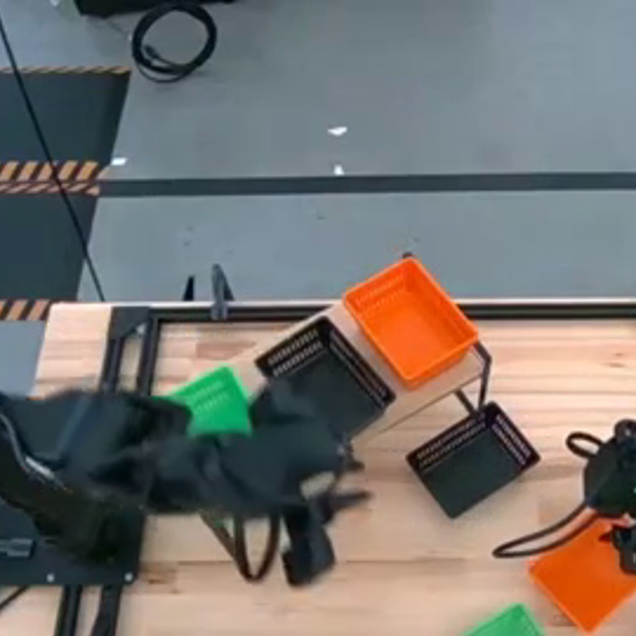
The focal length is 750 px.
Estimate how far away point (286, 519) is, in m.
0.64
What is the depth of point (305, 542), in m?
0.61
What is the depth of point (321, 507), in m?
0.64
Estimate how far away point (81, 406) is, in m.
0.55
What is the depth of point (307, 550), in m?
0.60
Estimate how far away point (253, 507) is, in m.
0.62
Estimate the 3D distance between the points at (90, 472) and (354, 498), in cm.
23.1
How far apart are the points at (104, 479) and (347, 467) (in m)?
0.23
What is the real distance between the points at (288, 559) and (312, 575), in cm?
2.7
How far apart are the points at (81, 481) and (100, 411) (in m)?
0.05
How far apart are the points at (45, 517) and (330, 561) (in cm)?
42.6
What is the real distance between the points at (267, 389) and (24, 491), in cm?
33.4
